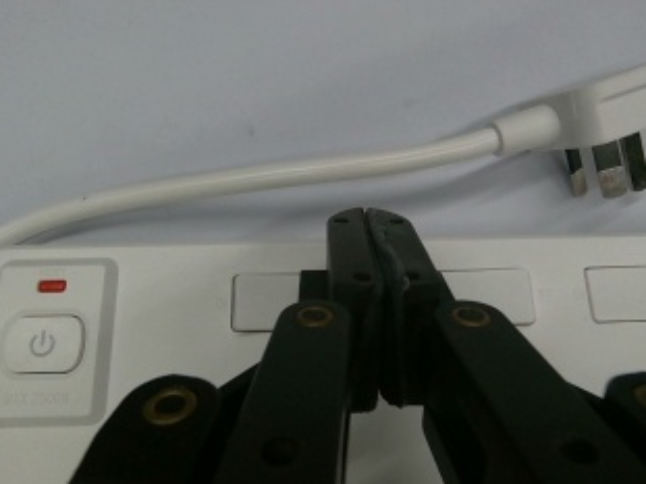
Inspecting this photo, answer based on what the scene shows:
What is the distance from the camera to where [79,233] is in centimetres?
14.2

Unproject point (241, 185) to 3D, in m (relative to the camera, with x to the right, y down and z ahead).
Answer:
(-0.023, -0.016, 0.129)

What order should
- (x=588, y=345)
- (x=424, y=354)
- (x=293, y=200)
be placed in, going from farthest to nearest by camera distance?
(x=293, y=200) > (x=588, y=345) > (x=424, y=354)

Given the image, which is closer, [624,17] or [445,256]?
[445,256]

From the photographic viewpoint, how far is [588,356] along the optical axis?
0.105m

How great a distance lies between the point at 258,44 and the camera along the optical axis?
0.160 m

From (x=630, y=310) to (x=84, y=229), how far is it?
0.155 m

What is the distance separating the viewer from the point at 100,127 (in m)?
0.152

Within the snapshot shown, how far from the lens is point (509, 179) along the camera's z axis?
0.474ft

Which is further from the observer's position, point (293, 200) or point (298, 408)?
point (293, 200)

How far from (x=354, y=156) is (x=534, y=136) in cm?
5.1

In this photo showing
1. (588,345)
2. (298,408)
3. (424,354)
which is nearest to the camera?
(298,408)

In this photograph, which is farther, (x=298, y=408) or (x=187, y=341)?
(x=187, y=341)

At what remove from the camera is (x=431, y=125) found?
0.492 feet

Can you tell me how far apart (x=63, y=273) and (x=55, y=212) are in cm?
3.4

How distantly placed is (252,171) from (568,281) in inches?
3.45

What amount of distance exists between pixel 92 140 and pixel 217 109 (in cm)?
4.2

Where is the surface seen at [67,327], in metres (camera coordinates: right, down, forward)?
(-0.060, 0.020, 0.107)

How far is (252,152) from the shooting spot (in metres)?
0.149

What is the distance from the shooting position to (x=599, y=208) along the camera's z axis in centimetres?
14.1

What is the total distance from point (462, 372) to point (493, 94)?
11.9 centimetres

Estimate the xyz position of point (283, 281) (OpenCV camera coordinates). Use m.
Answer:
(-0.010, 0.010, 0.111)

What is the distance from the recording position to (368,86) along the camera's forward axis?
0.507 feet
